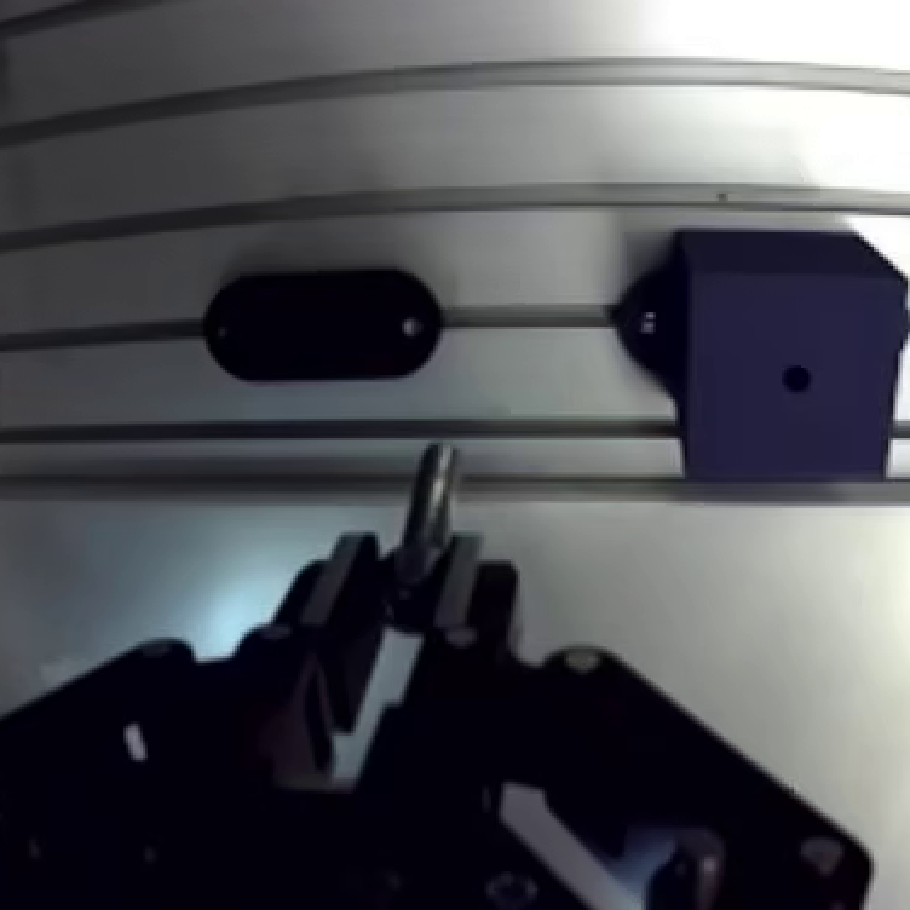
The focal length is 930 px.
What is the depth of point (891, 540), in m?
0.407
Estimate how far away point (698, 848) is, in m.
0.095
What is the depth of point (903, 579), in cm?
41.6
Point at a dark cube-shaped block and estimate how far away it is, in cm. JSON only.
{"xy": [795, 296], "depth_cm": 29.7}
